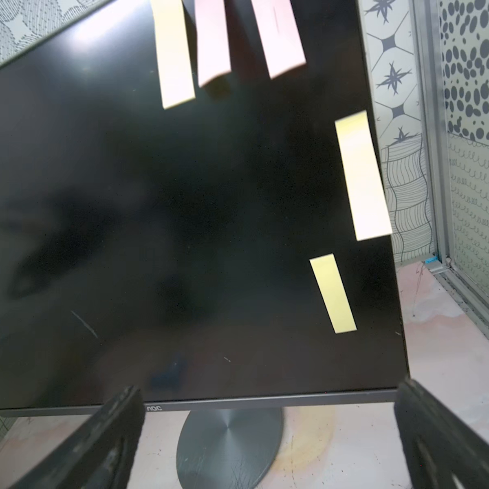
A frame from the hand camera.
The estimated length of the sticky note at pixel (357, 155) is 7.3cm.
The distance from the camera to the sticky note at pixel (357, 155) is 17.2cm.
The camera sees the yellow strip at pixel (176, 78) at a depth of 15.0cm.
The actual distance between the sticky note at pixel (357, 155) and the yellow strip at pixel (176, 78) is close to 11.4cm.
